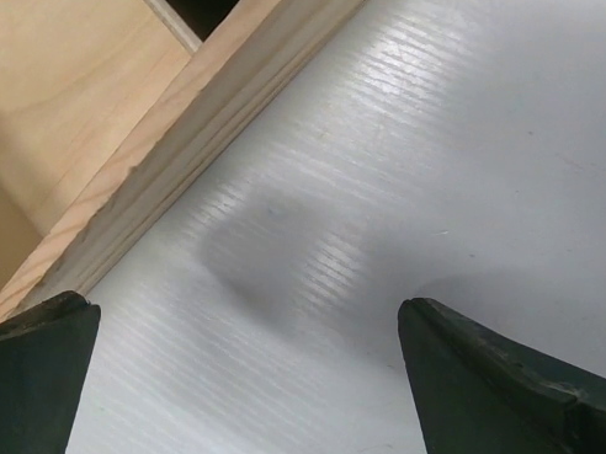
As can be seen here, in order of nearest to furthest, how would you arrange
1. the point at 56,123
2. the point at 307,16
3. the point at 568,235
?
the point at 307,16 → the point at 568,235 → the point at 56,123

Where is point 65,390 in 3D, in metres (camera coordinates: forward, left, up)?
(0.121, 0.056, -0.039)

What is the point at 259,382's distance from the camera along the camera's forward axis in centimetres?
17.6

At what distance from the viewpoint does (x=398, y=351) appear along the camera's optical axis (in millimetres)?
159

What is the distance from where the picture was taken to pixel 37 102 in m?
0.169

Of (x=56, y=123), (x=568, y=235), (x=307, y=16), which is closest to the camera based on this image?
(x=307, y=16)

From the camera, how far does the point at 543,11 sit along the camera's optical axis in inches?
5.07

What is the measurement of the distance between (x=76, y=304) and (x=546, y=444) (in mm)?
106

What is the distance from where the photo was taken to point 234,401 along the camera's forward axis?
181 millimetres

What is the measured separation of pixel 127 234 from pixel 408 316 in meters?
0.084

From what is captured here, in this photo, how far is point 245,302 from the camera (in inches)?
6.71

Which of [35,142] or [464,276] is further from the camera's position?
[35,142]

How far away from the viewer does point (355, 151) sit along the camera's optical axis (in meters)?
0.149

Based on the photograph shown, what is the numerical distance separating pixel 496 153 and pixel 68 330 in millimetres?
114

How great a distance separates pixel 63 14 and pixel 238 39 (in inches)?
3.62

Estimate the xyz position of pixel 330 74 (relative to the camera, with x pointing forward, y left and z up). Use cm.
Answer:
(14.6, -0.7, 4.1)

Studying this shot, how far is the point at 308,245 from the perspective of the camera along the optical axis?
0.159 metres

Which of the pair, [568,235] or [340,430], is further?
[340,430]

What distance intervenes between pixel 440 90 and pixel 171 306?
109mm

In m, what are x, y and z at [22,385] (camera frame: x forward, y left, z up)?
(0.097, 0.054, -0.031)

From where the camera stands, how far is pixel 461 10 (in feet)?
0.438
